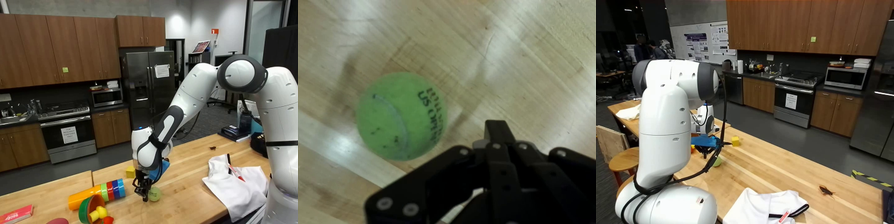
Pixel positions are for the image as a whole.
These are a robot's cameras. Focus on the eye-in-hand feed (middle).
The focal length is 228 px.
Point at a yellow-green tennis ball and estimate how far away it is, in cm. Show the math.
Location: (402, 116)
Endpoints: (361, 137), (440, 95)
Size in the image = sqrt((440 - 361)^2 + (137 - 95)^2) = 89 px
Actual size ≈ 6.0 cm
Distance from the camera = focal length * actual size / size in the image = 228 * 6.0 / 89 = 15.4 cm
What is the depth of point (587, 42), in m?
0.211
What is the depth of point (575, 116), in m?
0.231
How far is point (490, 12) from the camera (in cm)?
19.1
